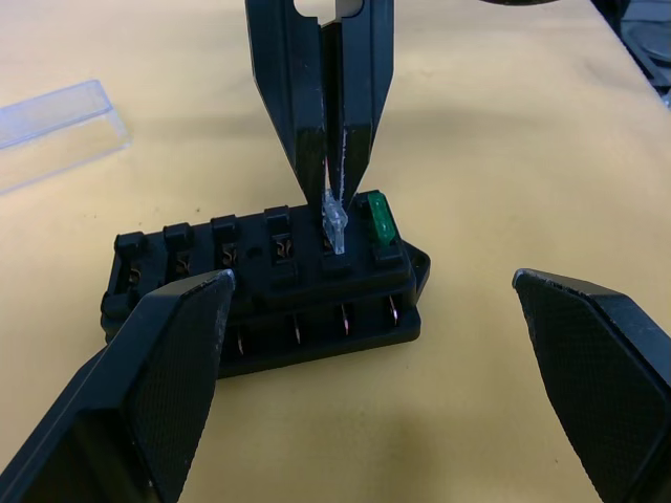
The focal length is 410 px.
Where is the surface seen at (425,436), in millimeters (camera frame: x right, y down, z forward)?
(25, 52, 113)

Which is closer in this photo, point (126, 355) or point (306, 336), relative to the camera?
point (126, 355)

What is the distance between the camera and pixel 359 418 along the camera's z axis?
118 mm

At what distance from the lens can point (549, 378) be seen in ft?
0.28

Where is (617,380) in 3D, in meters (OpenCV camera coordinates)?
(0.045, 0.021, 0.065)

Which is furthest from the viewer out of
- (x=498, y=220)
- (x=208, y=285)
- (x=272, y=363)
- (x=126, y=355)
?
(x=498, y=220)

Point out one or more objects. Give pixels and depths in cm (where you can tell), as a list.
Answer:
- grey fuse (332, 217): 11.6 cm
- clear cover (51, 123)

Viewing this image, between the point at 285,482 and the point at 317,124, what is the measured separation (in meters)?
0.09

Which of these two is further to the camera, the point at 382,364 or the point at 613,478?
the point at 382,364

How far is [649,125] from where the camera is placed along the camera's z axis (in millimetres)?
192

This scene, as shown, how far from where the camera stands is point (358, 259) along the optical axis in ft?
0.39

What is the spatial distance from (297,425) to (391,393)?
0.096 ft

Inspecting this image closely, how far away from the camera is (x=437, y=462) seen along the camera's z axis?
0.11m

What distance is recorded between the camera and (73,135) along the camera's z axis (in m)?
0.22

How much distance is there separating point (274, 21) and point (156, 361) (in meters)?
0.08

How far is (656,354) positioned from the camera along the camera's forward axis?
0.201ft

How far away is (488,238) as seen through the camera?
6.08 inches

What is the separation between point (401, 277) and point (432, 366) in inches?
1.25
